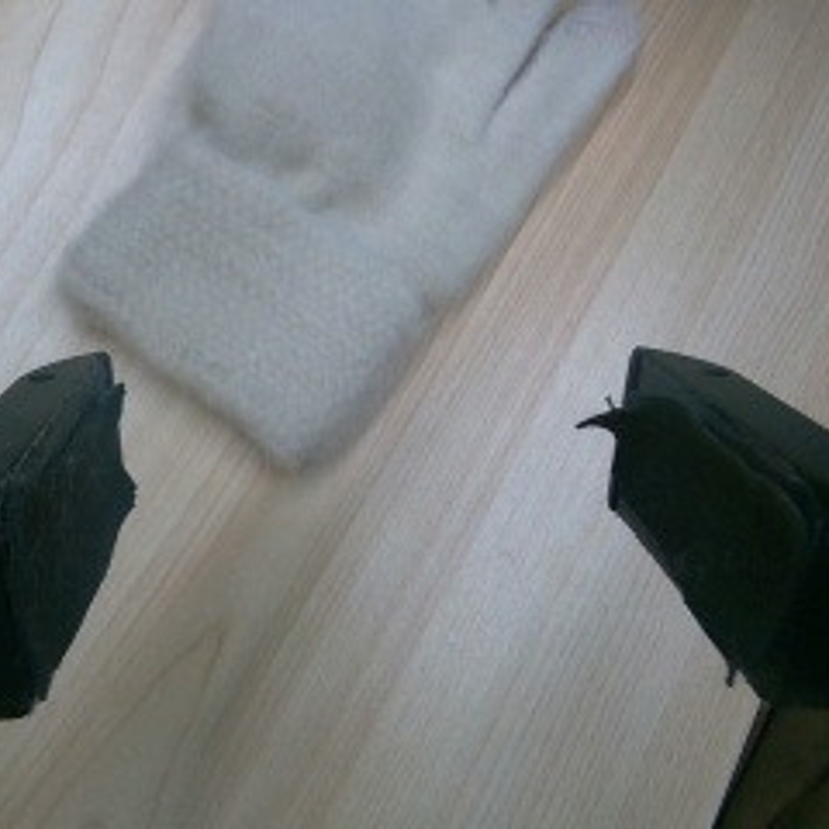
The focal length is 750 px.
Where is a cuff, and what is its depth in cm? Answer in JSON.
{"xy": [281, 319], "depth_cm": 17.1}
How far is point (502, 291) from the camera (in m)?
0.195
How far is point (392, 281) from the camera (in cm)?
17.8
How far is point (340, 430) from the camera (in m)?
0.172
